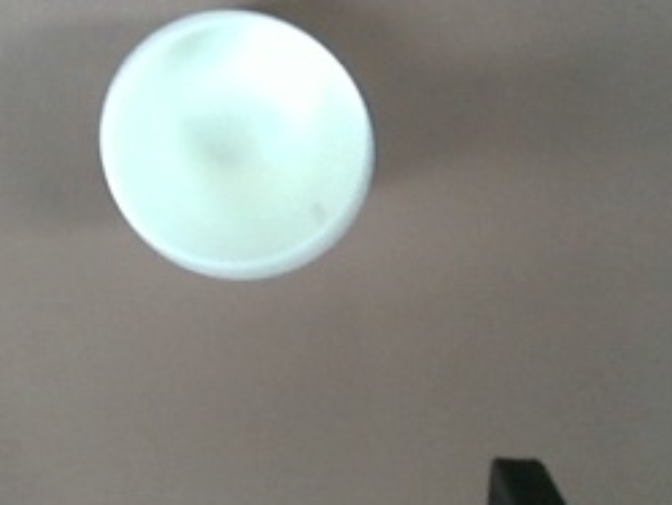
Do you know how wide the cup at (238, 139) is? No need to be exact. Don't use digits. seventy-eight millimetres
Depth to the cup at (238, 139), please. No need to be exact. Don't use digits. two hundred ninety-nine millimetres
